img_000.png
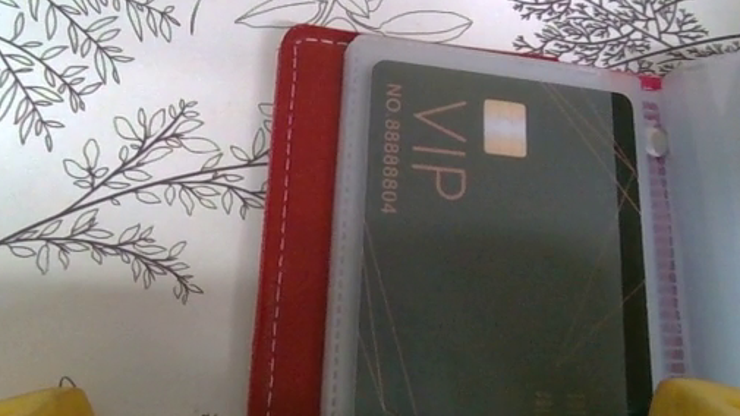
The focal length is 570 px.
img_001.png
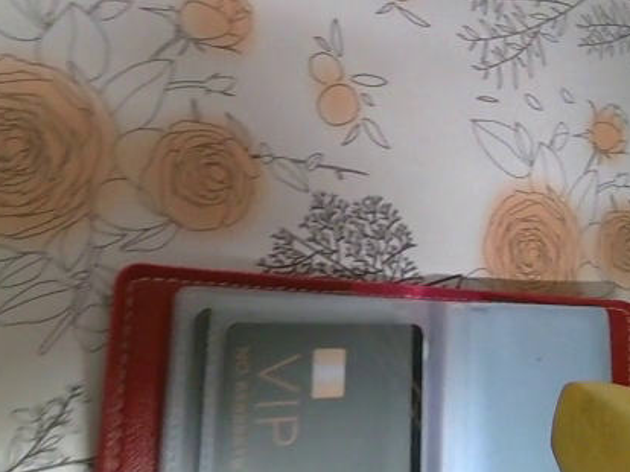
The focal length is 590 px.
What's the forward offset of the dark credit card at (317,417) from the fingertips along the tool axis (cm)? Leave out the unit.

3.7

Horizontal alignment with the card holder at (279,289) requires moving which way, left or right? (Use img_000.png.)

left

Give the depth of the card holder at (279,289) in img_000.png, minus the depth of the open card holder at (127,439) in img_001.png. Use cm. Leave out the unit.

-2.8

